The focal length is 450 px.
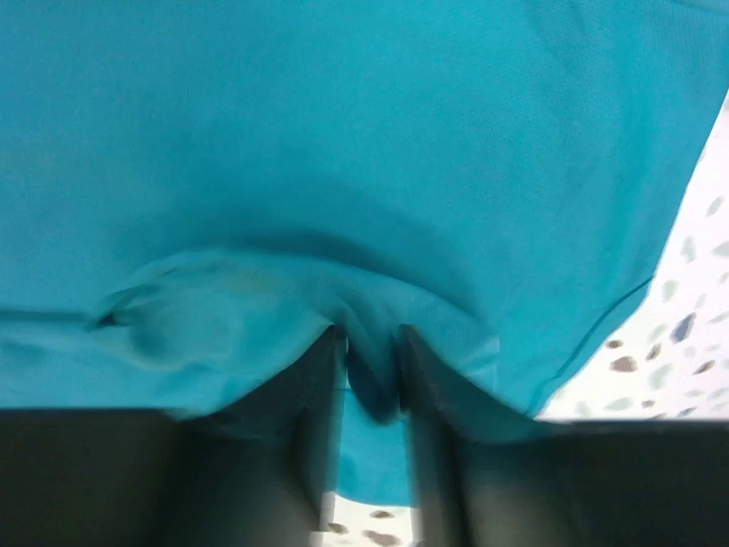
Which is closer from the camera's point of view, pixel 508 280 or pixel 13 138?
pixel 13 138

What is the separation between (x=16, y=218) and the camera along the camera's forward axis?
0.538 feet

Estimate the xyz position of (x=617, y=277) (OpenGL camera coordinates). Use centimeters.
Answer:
(13.7, 0.2, -25.0)

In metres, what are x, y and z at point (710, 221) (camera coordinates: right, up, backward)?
(0.189, 0.033, -0.248)

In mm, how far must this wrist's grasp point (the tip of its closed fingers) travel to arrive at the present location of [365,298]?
57

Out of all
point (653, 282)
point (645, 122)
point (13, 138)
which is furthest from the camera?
point (653, 282)

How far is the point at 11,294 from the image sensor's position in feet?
0.577

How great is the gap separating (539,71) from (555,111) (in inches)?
0.77

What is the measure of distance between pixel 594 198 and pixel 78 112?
22.5 centimetres

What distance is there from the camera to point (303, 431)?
7.5cm

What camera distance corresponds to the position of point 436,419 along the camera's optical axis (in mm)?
73

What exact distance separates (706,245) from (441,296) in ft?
0.536

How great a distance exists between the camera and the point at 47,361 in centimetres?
19.1

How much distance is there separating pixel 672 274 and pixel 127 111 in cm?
28.7

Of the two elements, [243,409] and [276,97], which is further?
[276,97]

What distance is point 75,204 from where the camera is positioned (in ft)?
0.544

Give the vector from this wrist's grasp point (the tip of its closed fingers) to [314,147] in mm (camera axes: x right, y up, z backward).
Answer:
(-22, 71, -30)

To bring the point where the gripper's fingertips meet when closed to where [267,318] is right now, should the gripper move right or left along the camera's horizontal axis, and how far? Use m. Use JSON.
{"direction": "left", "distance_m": 0.046}

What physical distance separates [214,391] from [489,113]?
0.180 meters

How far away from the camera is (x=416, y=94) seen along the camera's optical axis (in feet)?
0.592

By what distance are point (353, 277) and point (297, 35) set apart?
0.099 meters

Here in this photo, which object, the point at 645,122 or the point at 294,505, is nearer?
the point at 294,505

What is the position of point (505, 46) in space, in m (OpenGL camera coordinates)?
(0.053, 0.095, -0.180)

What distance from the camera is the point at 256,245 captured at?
191mm

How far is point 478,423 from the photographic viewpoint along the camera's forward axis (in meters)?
0.069

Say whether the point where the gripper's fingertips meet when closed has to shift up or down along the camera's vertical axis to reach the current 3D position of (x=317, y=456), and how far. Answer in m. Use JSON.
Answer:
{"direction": "down", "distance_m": 0.019}

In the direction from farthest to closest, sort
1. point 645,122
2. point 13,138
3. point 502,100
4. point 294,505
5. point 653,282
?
point 653,282, point 645,122, point 502,100, point 13,138, point 294,505
